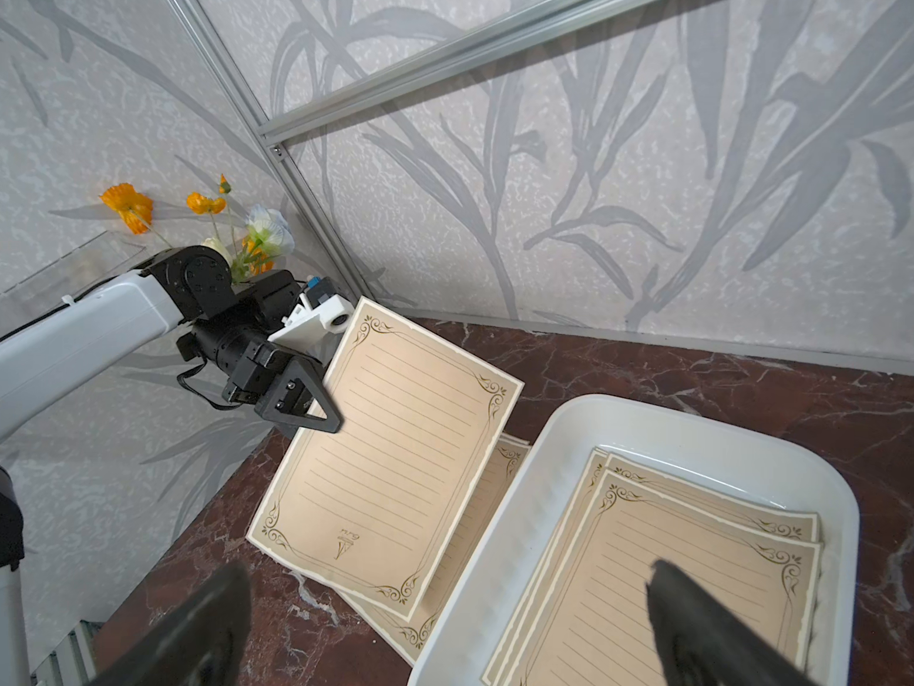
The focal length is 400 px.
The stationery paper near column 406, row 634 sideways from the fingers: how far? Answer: Just about 4.5 cm left.
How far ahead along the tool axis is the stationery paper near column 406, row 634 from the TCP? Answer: About 19.1 cm, forward only.
